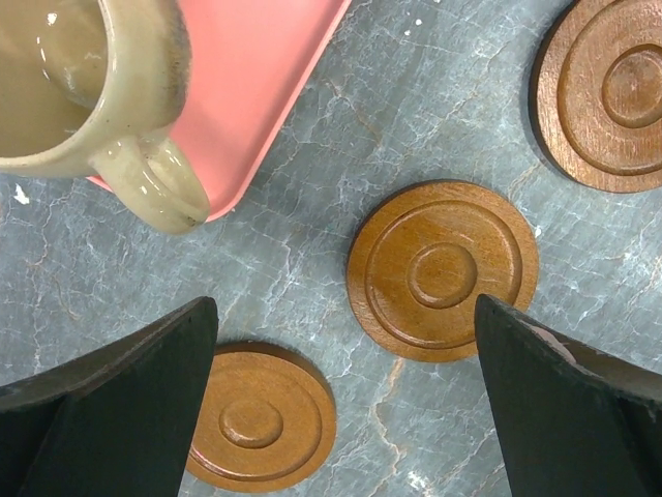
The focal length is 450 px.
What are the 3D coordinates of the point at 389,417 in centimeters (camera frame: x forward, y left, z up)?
(29.3, -3.9, -11.2)

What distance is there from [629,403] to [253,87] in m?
0.21

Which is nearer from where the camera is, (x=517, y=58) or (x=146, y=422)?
(x=146, y=422)

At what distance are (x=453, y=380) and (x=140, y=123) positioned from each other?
231 mm

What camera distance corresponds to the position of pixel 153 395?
10.2 cm

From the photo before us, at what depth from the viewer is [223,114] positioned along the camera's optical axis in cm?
23.2

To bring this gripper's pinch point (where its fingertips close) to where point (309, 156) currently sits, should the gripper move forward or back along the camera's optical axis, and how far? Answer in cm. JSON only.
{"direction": "forward", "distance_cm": 9.2}

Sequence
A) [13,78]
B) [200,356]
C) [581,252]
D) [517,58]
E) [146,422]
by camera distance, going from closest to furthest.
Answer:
[146,422], [200,356], [13,78], [517,58], [581,252]

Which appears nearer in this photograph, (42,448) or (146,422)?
(42,448)

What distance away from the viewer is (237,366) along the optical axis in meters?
0.27

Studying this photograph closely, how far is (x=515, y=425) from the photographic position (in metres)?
0.11

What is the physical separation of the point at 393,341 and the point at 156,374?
0.586ft

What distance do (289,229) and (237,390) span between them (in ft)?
0.35

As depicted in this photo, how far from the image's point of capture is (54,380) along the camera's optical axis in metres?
0.08

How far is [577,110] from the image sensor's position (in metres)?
0.22

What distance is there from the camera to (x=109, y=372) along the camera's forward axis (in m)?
0.09

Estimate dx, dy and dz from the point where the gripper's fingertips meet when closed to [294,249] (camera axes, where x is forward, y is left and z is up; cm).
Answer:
(10.8, 2.5, 1.9)

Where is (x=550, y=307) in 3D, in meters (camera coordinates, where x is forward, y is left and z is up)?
(0.268, -0.135, -0.036)

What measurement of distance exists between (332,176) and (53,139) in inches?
5.17

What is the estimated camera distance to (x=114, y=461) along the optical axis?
0.09m

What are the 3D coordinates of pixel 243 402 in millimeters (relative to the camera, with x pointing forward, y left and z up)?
(281, 54, -96)

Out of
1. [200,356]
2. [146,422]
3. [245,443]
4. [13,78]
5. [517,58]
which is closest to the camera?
[146,422]

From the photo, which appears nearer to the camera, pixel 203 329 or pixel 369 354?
pixel 203 329

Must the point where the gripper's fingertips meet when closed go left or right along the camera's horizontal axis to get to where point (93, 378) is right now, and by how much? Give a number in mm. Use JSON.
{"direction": "left", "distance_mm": 48}

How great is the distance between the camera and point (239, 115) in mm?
232

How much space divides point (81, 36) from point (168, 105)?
8.5 centimetres

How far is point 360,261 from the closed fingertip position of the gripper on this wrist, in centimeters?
10.1
